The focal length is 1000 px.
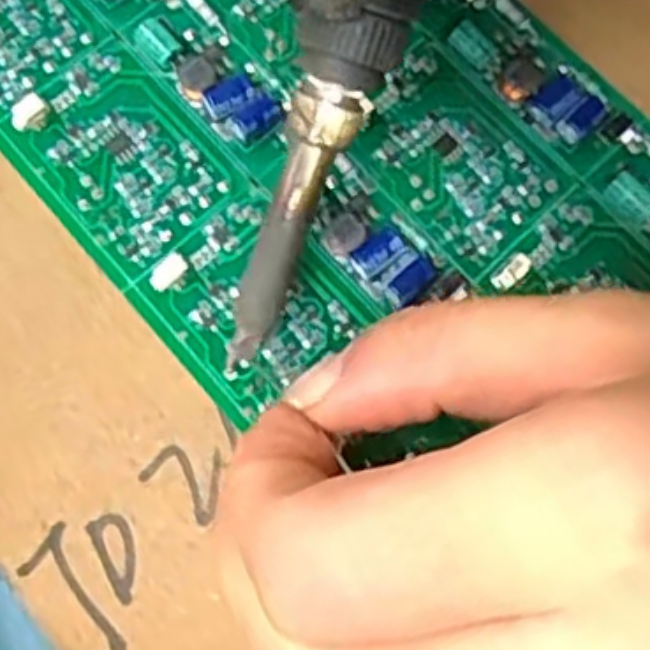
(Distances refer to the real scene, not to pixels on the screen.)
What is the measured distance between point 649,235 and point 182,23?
10.7cm

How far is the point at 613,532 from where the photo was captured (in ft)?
0.400

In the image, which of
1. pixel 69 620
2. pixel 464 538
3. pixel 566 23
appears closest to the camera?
pixel 464 538

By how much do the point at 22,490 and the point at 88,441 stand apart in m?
0.015

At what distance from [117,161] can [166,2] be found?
3.8cm

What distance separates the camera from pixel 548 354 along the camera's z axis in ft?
0.515

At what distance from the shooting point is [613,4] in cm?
23.1

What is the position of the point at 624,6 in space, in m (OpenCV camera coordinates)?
(0.072, -0.076, 0.231)

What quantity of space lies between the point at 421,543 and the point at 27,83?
13.0cm

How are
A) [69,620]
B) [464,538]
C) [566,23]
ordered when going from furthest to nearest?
[566,23], [69,620], [464,538]

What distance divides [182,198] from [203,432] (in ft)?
0.153

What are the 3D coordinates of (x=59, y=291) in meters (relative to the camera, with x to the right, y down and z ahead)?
(-0.055, -0.007, 0.208)

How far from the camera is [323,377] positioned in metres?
0.171

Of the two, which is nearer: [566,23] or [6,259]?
[6,259]

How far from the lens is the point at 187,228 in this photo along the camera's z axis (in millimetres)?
199

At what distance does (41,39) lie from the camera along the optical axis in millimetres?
204

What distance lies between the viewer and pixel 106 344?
8.14 inches

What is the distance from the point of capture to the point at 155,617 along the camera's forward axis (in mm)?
199

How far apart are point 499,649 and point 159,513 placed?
89 mm

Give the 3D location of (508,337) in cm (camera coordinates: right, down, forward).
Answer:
(2.9, 0.1, 16.0)

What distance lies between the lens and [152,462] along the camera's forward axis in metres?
0.204

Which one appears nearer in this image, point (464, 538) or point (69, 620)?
point (464, 538)

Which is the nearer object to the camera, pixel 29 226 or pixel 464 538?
pixel 464 538
